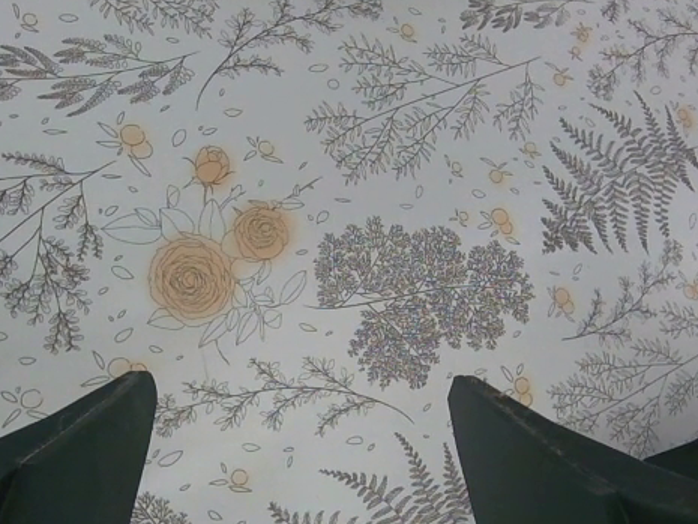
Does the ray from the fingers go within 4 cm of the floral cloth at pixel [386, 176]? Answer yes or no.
No.

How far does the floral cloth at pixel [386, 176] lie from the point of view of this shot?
31.4 cm.

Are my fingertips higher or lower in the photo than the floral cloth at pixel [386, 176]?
Lower.

